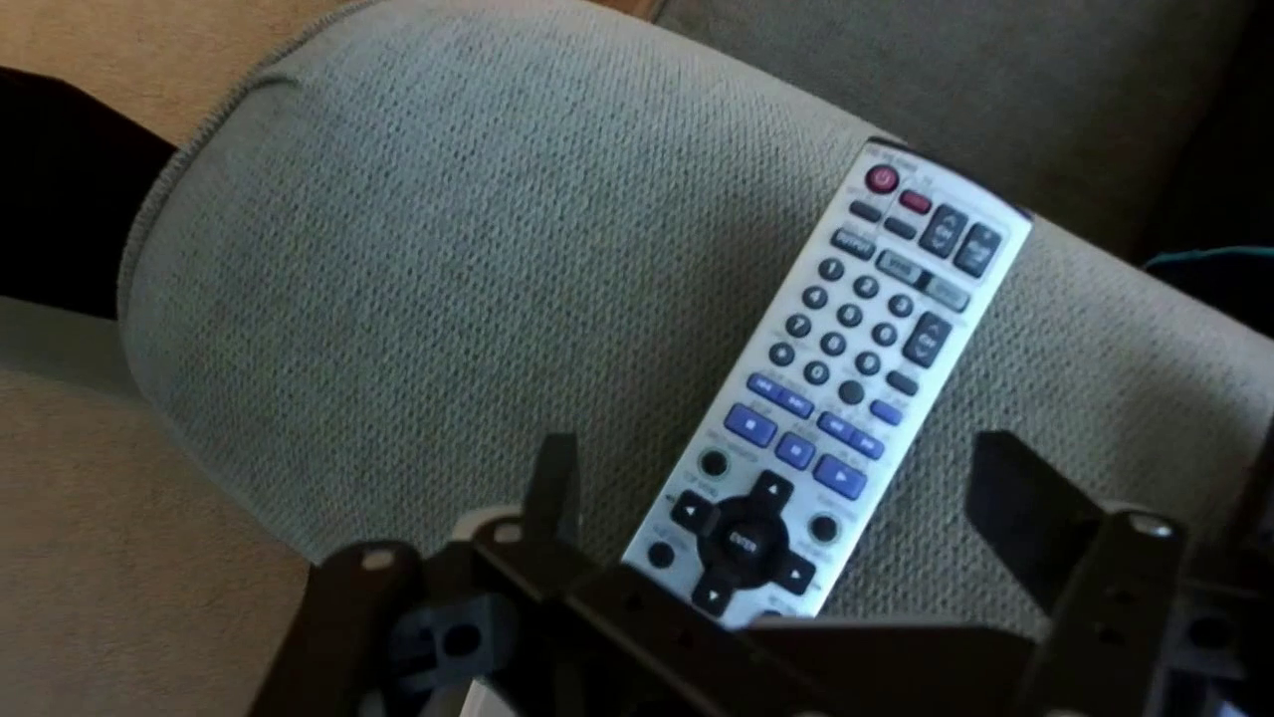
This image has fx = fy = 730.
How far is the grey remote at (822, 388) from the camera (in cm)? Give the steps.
Physical span ~ 5.2 cm
Edges: (746, 345), (914, 441)
Apparent span = sqrt((914 - 746)**2 + (441 - 345)**2) = 193 px
Depth = focal length * physical span / apparent span = 730 * 5.2 / 193 = 19.7 cm
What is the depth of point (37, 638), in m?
0.980
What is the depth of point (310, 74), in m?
0.255
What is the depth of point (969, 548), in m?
0.207
